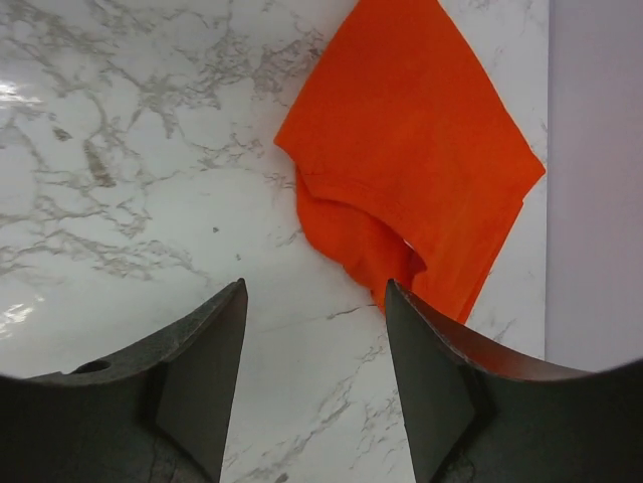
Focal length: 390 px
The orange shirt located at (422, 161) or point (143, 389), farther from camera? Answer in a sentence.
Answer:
Ranking the orange shirt located at (422, 161) and point (143, 389) by depth, the farther comes out as the orange shirt located at (422, 161).
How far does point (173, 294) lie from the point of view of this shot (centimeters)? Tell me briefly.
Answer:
Point (173, 294) sits 23.1 cm from the camera.
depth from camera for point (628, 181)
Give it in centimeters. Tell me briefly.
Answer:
The range from the camera to point (628, 181) is 34.6 cm.
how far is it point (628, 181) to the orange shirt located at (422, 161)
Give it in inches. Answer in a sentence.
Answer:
A straight line from point (628, 181) to the orange shirt located at (422, 161) would be 8.7 in long.
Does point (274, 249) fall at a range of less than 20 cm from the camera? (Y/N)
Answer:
N
